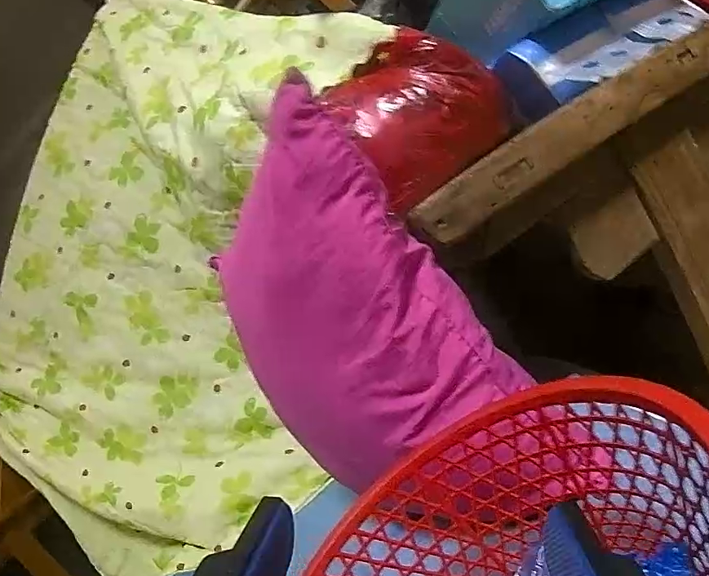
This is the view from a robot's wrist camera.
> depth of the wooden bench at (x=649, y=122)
39.4 cm.
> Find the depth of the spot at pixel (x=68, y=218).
118.1 cm.
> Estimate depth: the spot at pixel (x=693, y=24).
38.4 cm.
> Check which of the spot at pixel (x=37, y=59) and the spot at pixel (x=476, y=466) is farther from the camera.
The spot at pixel (x=37, y=59).
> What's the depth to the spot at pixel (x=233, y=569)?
8.4 cm.
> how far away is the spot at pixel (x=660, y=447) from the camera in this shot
19.1 cm.
